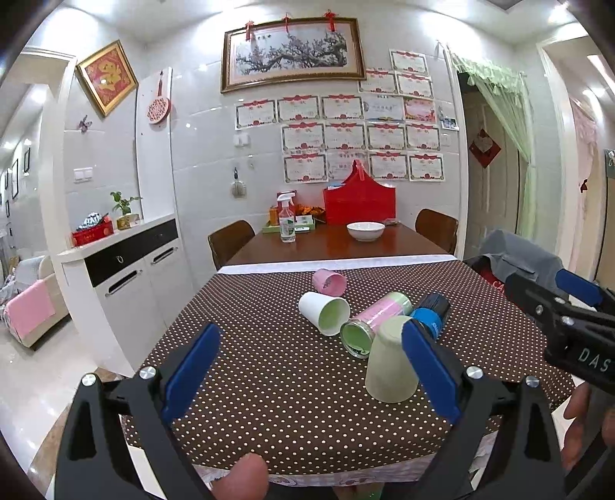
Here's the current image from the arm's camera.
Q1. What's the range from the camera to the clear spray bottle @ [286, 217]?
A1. roughly 1.041 meters

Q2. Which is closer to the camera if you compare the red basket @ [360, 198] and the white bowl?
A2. the white bowl

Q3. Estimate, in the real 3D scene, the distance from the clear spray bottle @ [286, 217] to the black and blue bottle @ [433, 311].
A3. roughly 0.798 meters

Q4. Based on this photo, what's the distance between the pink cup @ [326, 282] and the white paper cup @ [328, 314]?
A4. roughly 0.131 meters

